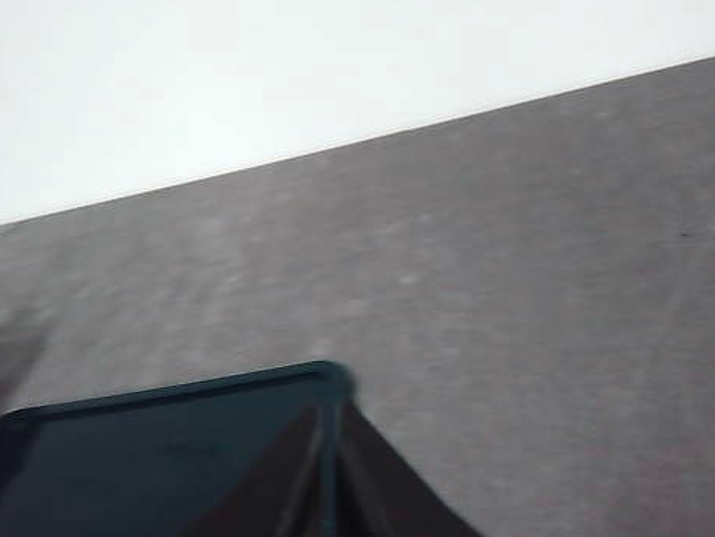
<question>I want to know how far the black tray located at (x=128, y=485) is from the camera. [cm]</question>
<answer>40.8 cm</answer>
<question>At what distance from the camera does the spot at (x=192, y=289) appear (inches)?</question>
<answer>22.7 in</answer>
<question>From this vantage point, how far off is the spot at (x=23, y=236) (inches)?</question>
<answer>30.1 in</answer>
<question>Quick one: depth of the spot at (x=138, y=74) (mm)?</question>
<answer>703 mm</answer>
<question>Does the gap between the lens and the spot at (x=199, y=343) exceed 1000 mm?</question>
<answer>No</answer>
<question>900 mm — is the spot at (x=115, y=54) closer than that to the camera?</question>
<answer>Yes</answer>
